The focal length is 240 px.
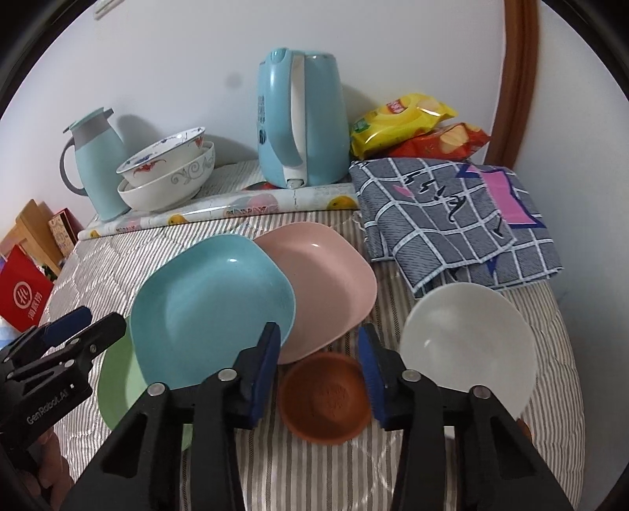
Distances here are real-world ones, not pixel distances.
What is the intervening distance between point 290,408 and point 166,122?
541mm

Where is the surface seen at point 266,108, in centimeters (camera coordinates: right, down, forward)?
(-5.6, -16.8, 21.1)

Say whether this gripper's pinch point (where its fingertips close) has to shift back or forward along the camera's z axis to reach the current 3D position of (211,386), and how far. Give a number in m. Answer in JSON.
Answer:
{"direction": "back", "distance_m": 0.061}

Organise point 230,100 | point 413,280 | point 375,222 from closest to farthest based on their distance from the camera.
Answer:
point 413,280 → point 375,222 → point 230,100

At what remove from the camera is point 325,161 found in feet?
1.028

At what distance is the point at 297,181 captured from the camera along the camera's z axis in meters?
0.313

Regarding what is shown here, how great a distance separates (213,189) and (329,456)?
1.381 ft

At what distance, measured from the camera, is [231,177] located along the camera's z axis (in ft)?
1.335

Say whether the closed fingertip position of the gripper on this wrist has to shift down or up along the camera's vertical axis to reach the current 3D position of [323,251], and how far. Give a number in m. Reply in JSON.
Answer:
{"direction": "up", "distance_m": 0.054}

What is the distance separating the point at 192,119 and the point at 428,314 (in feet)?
1.686

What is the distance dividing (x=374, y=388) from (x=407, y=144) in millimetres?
354

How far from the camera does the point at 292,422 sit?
0.145 m

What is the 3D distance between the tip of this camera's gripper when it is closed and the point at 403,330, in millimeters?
60

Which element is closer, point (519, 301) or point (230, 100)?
point (519, 301)

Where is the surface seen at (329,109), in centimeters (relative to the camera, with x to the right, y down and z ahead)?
(1.3, -21.0, 27.1)

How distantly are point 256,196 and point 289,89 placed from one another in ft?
0.490

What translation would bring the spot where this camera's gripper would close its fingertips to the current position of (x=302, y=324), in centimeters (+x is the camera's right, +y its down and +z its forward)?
(-1.7, 1.7, 9.3)

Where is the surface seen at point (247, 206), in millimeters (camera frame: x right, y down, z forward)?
(-96, -81, 307)

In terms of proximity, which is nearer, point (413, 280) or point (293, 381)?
point (293, 381)

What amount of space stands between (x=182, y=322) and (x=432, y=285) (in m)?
0.243

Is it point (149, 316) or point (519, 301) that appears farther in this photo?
point (519, 301)

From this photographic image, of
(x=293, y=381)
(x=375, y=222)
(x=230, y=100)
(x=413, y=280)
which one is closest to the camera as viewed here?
(x=293, y=381)

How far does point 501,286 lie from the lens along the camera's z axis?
0.744ft

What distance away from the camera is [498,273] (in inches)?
9.01

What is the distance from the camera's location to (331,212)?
0.317 meters

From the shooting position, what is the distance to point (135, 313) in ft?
0.559

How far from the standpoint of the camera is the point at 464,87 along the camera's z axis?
12.39 inches
